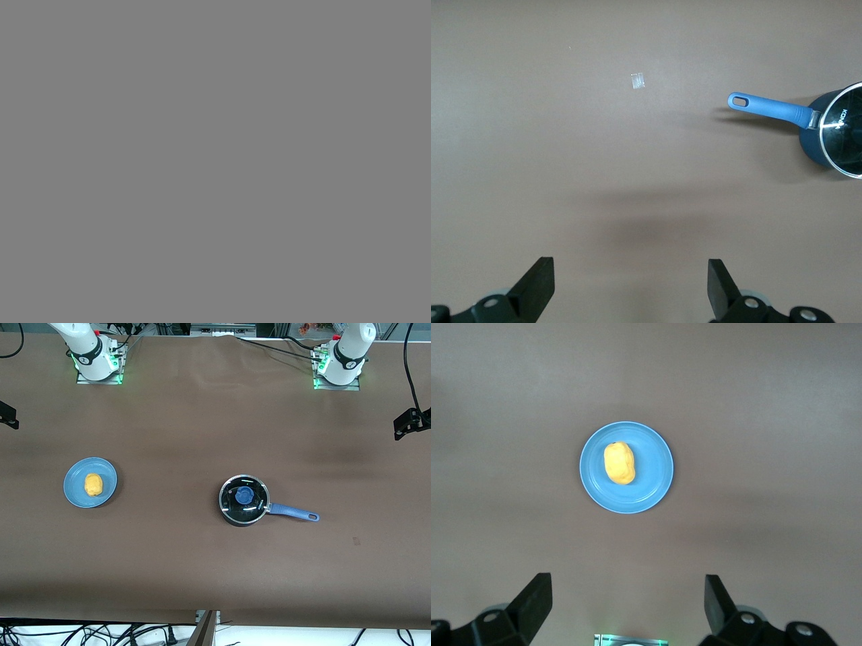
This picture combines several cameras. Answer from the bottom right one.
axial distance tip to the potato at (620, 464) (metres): 0.371
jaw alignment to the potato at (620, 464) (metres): left 0.043, then up 0.061
